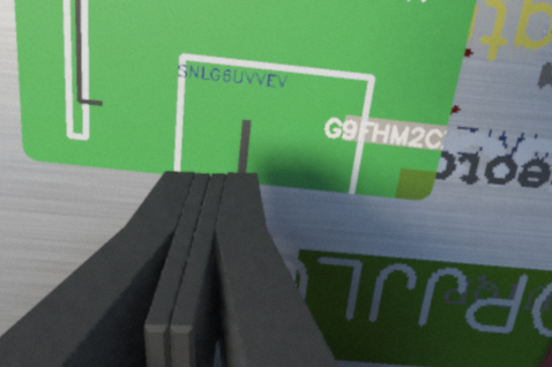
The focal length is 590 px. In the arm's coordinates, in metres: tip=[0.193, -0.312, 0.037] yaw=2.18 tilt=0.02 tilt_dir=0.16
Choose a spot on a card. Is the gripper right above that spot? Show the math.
Card: pixel (237, 40)
Where the gripper would land: (229, 148)
Gap right in the image ≈ 0.002 m
Gap up in the image ≈ 0.023 m
Image right, in the arm's axes = (cos(yaw), sin(yaw)) = (cos(2.18), sin(2.18)) = (-0.572, 0.820)
Image up, in the arm's axes = (-sin(yaw), cos(yaw)) = (-0.820, -0.572)
Move = gap right × image right + gap up × image up = 0.002 × (-0.572, 0.820) + 0.023 × (-0.820, -0.572) = (-0.020, -0.012) m
Target = tip + move = (0.193, -0.312) + (-0.020, -0.012) = (0.173, -0.324) m
Length of the move = √((-0.020)² + (-0.012)²) = 0.023 m
Lined up (within 0.02 m)? 0.023 ≥ 0.02, so no
